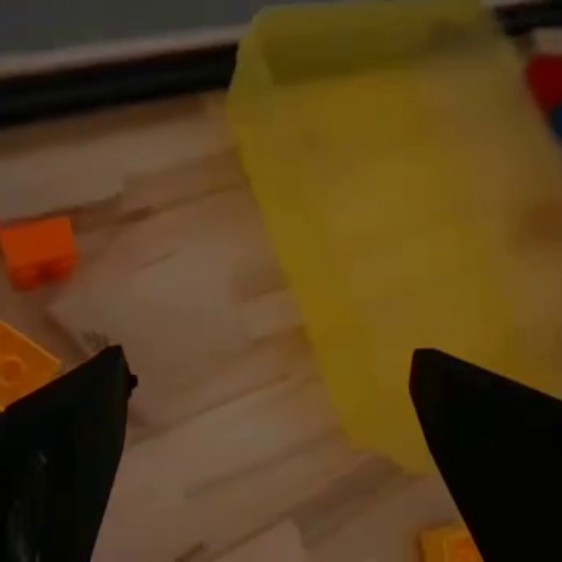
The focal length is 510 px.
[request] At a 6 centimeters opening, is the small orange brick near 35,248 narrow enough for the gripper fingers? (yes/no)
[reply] yes
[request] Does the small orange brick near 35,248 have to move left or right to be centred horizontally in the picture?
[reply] right
